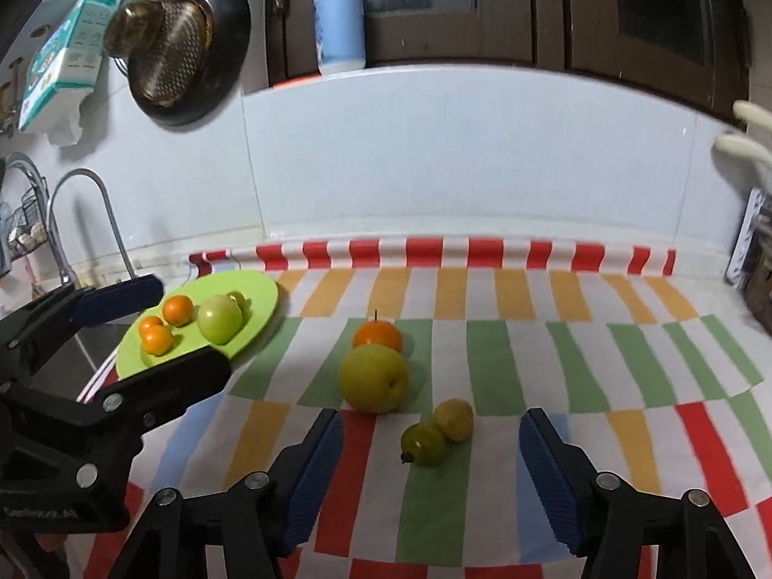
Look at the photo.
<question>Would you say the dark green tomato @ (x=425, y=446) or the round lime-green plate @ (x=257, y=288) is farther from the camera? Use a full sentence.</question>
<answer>Of the pair the dark green tomato @ (x=425, y=446) and the round lime-green plate @ (x=257, y=288), the one farther out is the round lime-green plate.</answer>
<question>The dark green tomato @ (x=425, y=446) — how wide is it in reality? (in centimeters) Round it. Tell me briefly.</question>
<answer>In reality, the dark green tomato @ (x=425, y=446) is 3 centimeters wide.</answer>
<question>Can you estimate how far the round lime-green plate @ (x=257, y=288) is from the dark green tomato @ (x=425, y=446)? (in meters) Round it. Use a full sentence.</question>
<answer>The distance of the dark green tomato @ (x=425, y=446) from the round lime-green plate @ (x=257, y=288) is about 0.29 meters.</answer>
